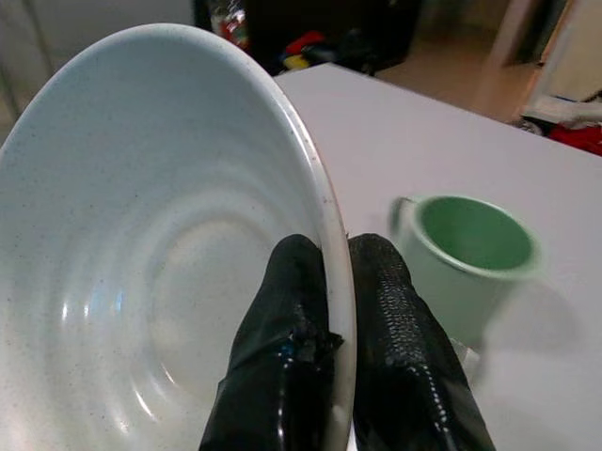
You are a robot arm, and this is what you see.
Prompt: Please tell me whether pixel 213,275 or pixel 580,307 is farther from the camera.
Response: pixel 580,307

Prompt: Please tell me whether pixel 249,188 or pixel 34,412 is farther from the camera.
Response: pixel 34,412

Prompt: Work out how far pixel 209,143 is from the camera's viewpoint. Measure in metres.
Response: 0.120 m

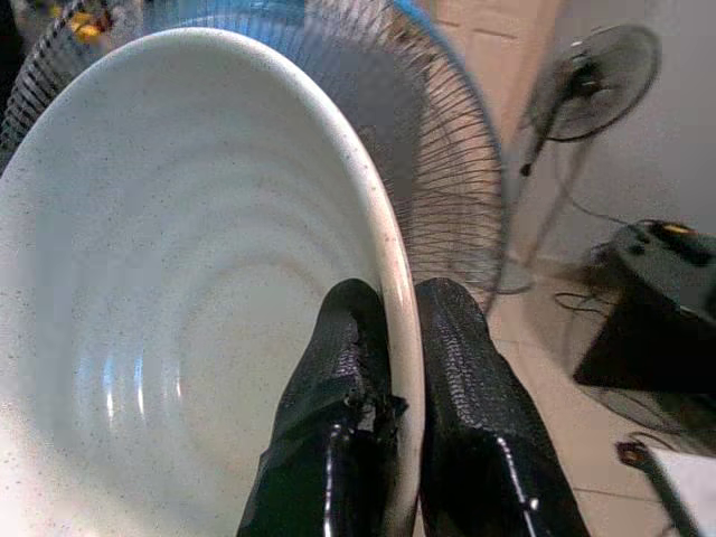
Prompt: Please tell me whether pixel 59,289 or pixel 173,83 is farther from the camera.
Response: pixel 59,289

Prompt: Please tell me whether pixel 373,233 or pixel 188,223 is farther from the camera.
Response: pixel 188,223

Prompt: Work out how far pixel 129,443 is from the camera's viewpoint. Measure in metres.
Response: 0.139 m

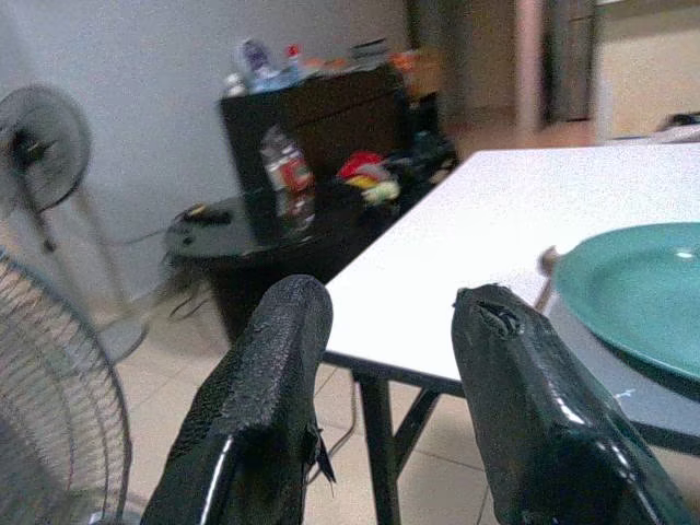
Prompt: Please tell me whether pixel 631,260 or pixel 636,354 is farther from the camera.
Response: pixel 631,260

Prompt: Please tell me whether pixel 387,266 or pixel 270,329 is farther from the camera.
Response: pixel 387,266

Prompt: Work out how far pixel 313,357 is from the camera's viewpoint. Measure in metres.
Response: 0.080 m

